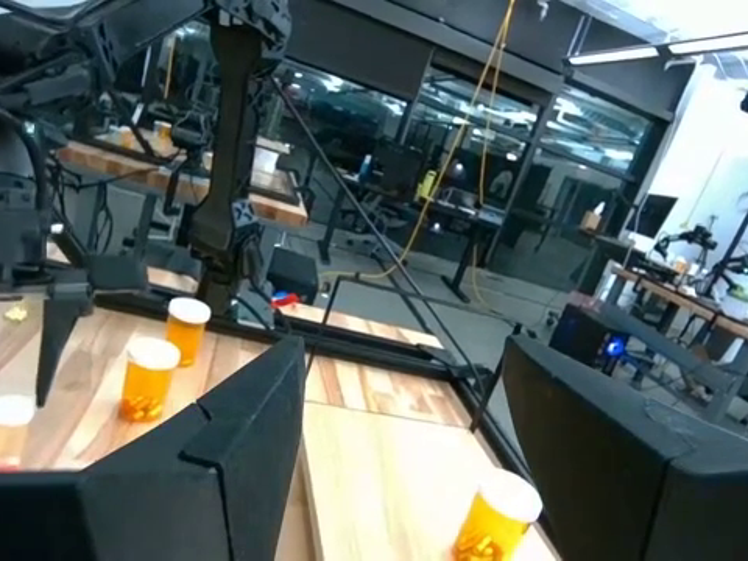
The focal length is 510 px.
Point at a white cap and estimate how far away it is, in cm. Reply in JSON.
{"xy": [186, 309], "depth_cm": 56.6}
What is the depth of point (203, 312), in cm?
57.4
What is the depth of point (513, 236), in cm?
508.1
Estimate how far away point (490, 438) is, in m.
0.628
